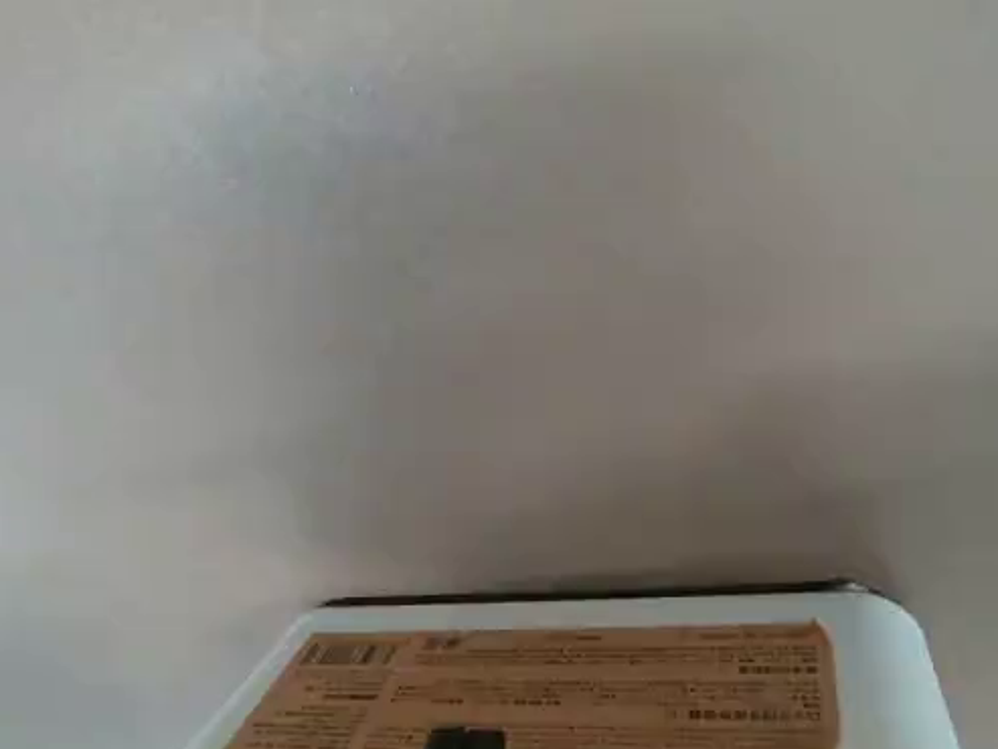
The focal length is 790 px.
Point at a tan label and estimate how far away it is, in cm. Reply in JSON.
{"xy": [689, 715], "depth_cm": 18.4}
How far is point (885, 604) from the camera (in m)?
0.210
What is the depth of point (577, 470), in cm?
22.2
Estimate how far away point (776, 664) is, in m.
0.193
